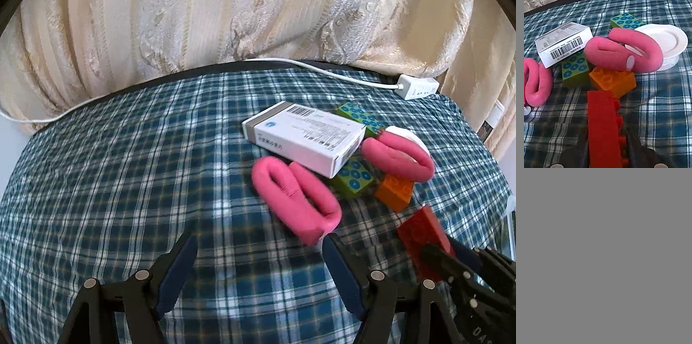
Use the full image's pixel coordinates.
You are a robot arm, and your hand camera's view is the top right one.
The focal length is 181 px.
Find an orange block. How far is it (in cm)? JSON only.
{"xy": [612, 81], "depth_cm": 15.6}
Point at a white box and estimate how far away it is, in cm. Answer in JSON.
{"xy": [565, 48], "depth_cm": 18.7}
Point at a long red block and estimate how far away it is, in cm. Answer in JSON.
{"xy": [605, 136], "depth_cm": 10.3}
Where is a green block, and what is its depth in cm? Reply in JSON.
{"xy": [576, 70], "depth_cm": 18.6}
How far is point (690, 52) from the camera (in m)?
0.184
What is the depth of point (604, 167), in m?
0.090
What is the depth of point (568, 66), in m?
0.193
